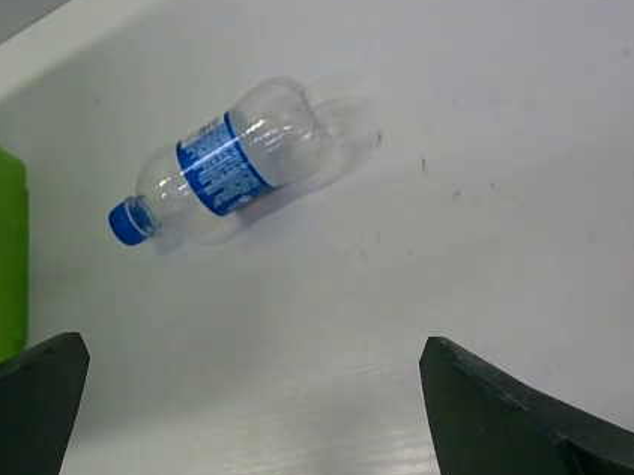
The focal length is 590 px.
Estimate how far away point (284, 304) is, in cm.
37.0
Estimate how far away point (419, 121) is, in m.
0.365
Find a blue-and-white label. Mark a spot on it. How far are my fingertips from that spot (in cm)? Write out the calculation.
Where the fingertips would meet: at (249, 351), depth ≈ 14.9 cm
Blue-and-white label: at (221, 175), depth ≈ 36.0 cm
Forward = object depth − fingertip depth = 36.0 − 14.9 = 21.1 cm
Right of the fingertips ≈ -2.5 cm
Down from the fingertips ≈ -8.0 cm
Total distance = √(forward² + right² + down²) = √(21.1² + (-2.5)² + (-8.0)²) = 22.7 cm
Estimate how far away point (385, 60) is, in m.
0.390
